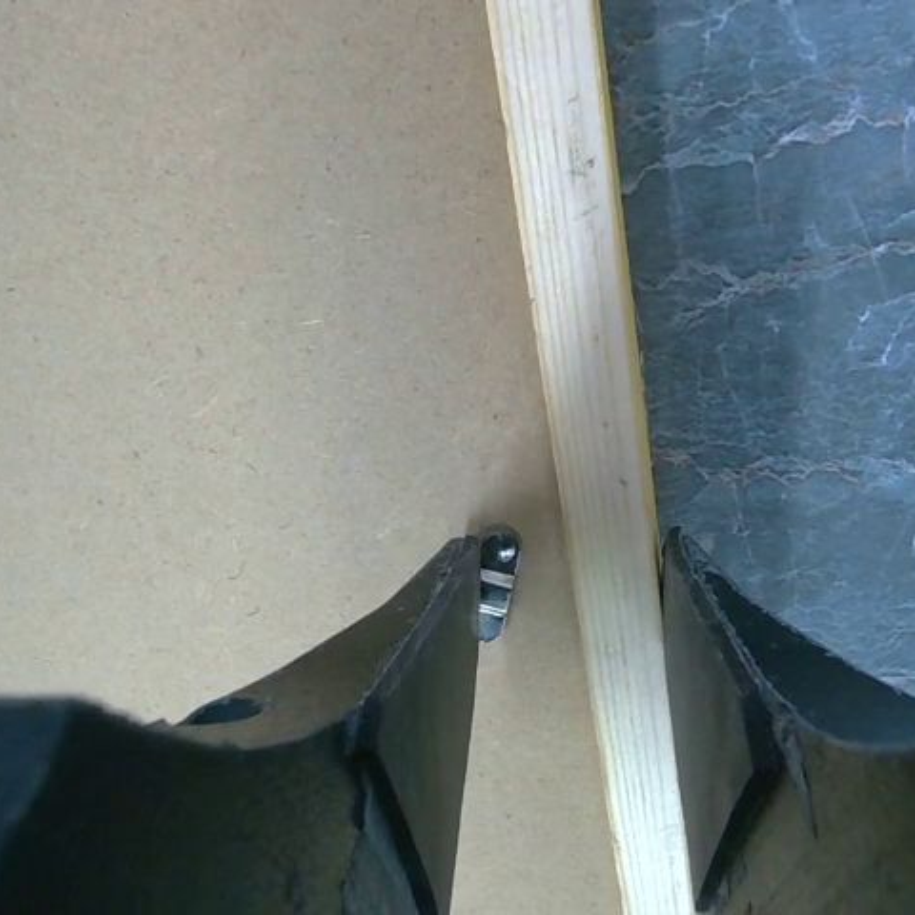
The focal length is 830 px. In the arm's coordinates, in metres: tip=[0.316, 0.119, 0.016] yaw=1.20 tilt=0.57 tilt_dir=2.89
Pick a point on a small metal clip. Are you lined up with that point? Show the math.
Small metal clip: pixel (502, 544)
Spot straight below the gripper: (570, 553)
Offset right in the image ≈ -0.012 m
Offset up in the image ≈ 0.002 m
Image right, in the arm's axes = (cos(yaw), sin(yaw)) = (cos(1.20), sin(1.20)) = (0.362, 0.932)
Image up, in the arm's axes = (-sin(yaw), cos(yaw)) = (-0.932, 0.362)
Move = offset right × image right + offset up × image up = -0.012 × (0.362, 0.932) + 0.002 × (-0.932, 0.362) = (-0.006, -0.010) m
New position = tip + move = (0.316, 0.119) + (-0.006, -0.010) = (0.310, 0.109) m
Length of the move = √((-0.006)² + (-0.010)²) = 0.012 m
Lined up (within 0.02 m)? 0.012 < 0.02, so yes
